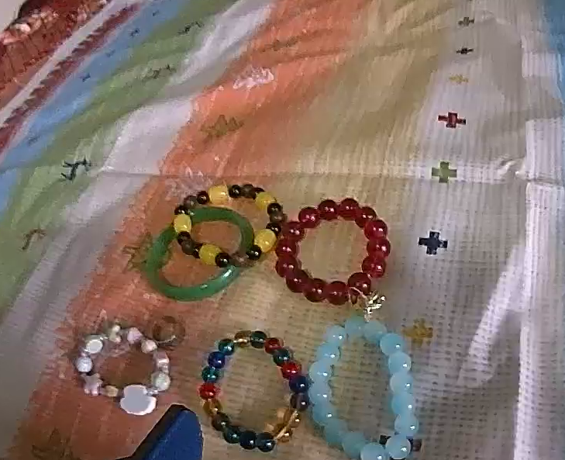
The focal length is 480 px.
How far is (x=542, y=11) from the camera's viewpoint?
1.388 ft

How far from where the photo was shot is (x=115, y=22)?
695 millimetres

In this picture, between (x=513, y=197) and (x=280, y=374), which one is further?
(x=513, y=197)

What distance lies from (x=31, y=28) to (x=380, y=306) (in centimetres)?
95.2

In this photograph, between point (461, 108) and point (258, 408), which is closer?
point (258, 408)

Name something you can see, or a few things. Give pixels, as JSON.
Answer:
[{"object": "yellow-and-dark bead bracelet", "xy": [229, 223]}]

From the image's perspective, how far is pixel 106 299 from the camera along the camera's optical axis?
307mm

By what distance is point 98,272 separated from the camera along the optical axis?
32.7 cm

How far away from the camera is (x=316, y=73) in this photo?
42.0cm

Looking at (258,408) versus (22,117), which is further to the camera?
(22,117)

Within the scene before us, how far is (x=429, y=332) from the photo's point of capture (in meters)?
0.228

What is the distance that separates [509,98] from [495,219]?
0.128 m

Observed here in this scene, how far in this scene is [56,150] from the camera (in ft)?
1.527

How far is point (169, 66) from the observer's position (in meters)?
0.515

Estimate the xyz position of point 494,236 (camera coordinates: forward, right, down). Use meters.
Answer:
(0.253, 0.119, 0.002)

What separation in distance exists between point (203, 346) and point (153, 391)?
0.039 meters

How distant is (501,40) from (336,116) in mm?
181

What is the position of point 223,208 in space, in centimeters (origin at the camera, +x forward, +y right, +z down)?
(32.9, -4.1, -1.5)
